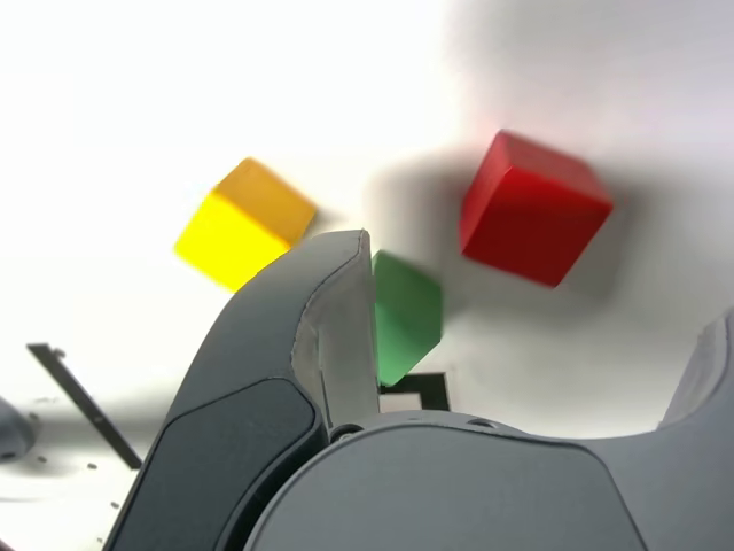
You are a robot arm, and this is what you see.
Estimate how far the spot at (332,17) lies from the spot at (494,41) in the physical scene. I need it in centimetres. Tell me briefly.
About 6.2 centimetres, straight-line.
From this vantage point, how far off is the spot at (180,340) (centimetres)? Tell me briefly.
Its depth is about 28.5 centimetres.
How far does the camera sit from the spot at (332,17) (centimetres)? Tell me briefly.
Roughly 16.8 centimetres from the viewpoint.
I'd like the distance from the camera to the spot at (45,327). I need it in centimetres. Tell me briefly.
Depth: 30.0 centimetres.
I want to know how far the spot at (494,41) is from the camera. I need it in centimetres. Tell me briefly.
Roughly 16.4 centimetres from the viewpoint.
